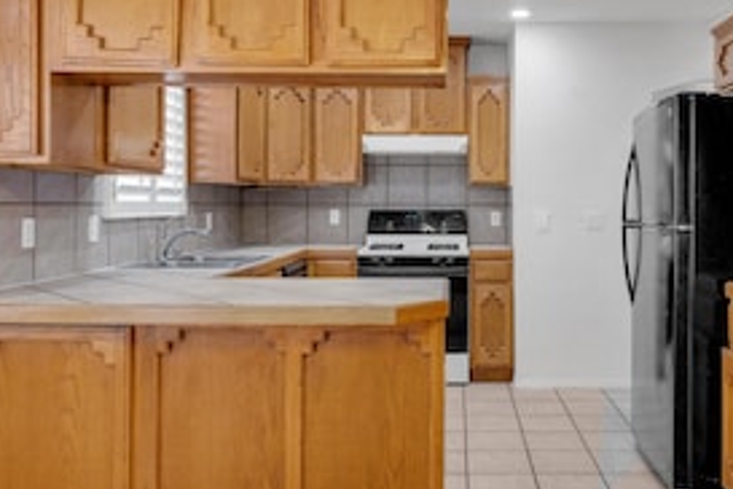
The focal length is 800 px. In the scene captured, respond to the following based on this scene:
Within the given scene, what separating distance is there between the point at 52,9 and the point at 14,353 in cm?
112

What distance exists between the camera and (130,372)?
2.68m

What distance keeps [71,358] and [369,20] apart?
4.76 ft

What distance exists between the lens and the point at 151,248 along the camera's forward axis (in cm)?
439

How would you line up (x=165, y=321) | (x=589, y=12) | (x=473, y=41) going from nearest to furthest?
(x=165, y=321) < (x=589, y=12) < (x=473, y=41)

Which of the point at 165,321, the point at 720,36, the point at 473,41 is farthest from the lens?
the point at 473,41

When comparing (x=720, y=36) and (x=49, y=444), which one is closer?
(x=49, y=444)

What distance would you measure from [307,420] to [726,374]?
1.62 m

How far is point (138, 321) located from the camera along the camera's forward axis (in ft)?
8.51

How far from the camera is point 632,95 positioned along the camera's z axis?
5.02 metres

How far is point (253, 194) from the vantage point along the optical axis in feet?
19.8

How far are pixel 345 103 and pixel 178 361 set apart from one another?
3.23 meters

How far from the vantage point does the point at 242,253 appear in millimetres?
4943

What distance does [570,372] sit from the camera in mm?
5167

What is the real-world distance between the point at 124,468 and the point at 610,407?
9.69ft

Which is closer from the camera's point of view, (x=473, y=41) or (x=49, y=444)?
(x=49, y=444)

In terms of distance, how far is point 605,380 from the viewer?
16.8ft

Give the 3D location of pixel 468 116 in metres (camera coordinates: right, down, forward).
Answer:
(0.74, -0.91, 5.56)

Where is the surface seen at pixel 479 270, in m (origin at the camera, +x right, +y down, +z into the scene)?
(0.78, 0.17, 5.35)

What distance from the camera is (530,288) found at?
17.0 ft

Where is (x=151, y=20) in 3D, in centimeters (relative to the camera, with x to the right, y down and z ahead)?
(-70, -75, 274)

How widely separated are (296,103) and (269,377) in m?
3.25

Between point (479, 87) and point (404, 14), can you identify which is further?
point (479, 87)
